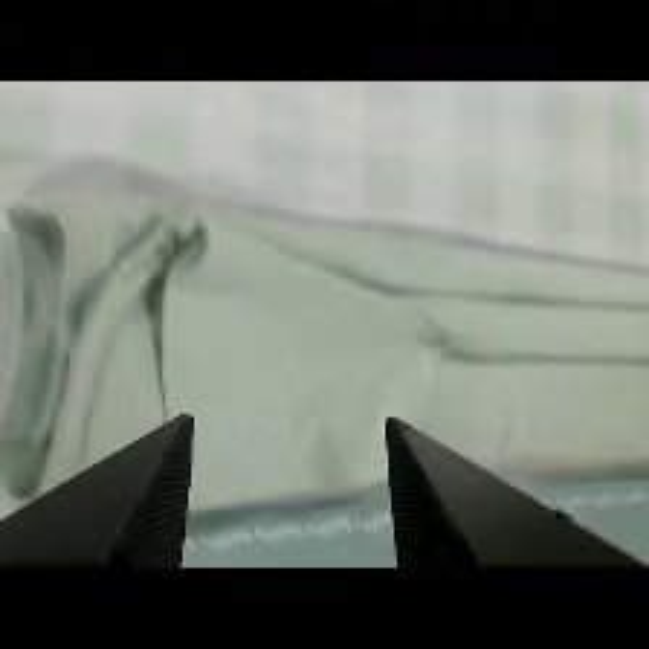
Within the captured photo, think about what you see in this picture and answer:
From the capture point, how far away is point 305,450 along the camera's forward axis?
42.8 centimetres

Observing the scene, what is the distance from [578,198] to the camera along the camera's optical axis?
1.758 ft

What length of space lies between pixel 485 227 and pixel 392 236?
7.9 cm

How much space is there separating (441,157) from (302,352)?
0.559ft

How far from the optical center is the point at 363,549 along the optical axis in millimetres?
442

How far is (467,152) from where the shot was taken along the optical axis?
489 mm

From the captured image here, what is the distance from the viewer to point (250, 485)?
411 mm

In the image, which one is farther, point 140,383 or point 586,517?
point 586,517

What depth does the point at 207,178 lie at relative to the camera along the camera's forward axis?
1.331 feet

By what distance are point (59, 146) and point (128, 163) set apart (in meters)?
0.04

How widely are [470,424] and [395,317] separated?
0.313 feet

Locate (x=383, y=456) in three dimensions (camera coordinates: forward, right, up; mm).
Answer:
(452, 53, -78)

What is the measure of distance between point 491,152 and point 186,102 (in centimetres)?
22.4

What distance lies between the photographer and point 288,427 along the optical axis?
0.42 m

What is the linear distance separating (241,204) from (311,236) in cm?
4.9

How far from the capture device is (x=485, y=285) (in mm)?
496

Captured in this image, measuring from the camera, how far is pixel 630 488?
0.55 meters

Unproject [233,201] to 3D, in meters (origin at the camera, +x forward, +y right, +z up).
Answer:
(0.413, -0.041, 0.080)

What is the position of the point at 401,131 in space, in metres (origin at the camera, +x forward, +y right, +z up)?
(0.464, 0.066, 0.136)

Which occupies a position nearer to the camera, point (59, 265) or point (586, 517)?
point (59, 265)
